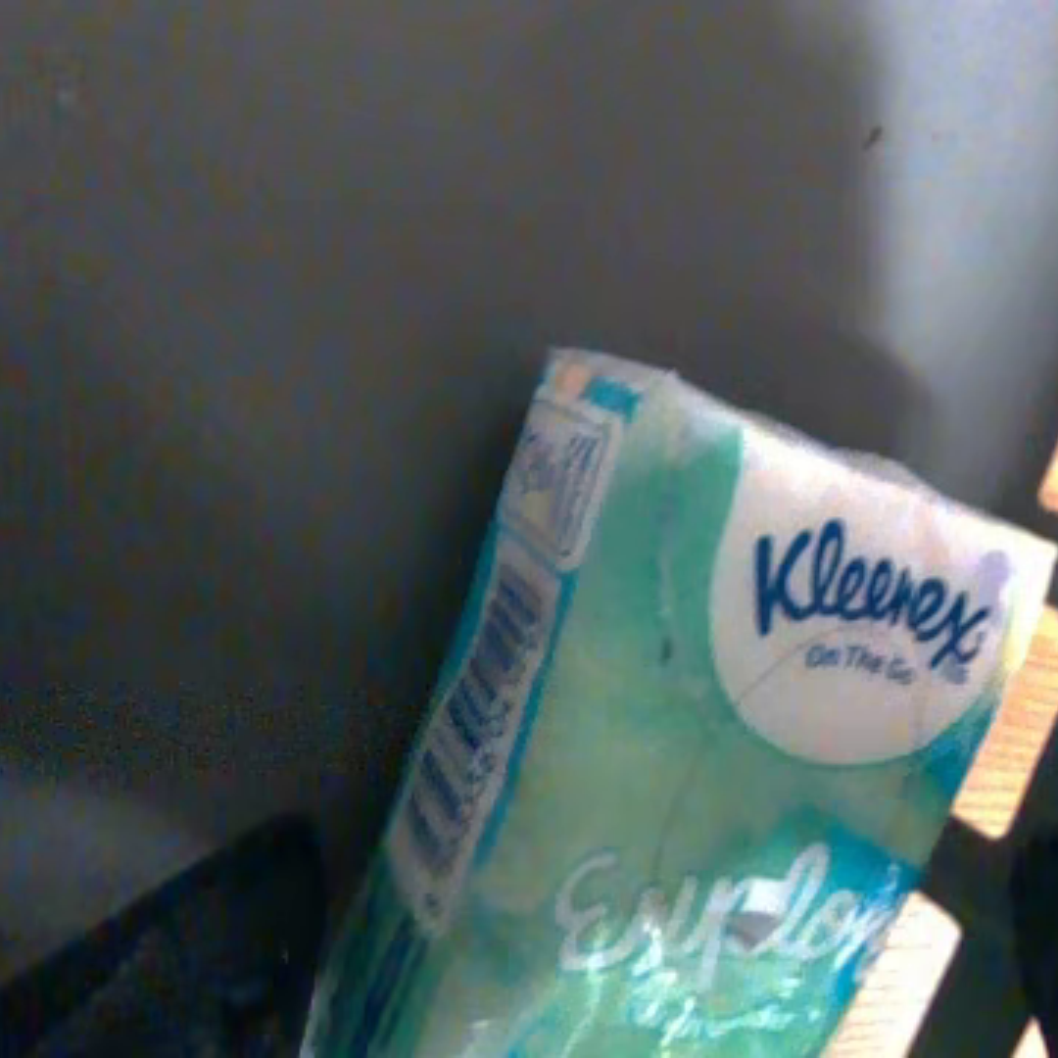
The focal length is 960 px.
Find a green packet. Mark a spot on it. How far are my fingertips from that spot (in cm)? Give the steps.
Where the fingertips would meet: pixel (646, 869), depth: about 9.5 cm
Green packet: pixel (739, 650), depth: about 7.8 cm
Ahead = object depth - fingertip depth = 7.8 - 9.5 = -1.7 cm
Right of the fingertips: about 0.8 cm
Down from the fingertips: about -2.4 cm
Total distance = sqrt(ahead^2 + right^2 + down^2) = sqrt((-1.7)^2 + 0.8^2 + (-2.4)^2) = 3.0 cm
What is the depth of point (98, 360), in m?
0.07
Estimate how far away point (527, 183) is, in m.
0.09
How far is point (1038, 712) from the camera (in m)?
0.11
